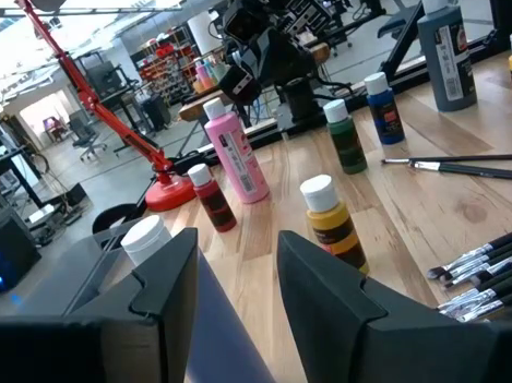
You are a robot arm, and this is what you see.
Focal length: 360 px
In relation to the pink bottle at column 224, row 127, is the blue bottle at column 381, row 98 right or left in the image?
right
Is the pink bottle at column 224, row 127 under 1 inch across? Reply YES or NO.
NO
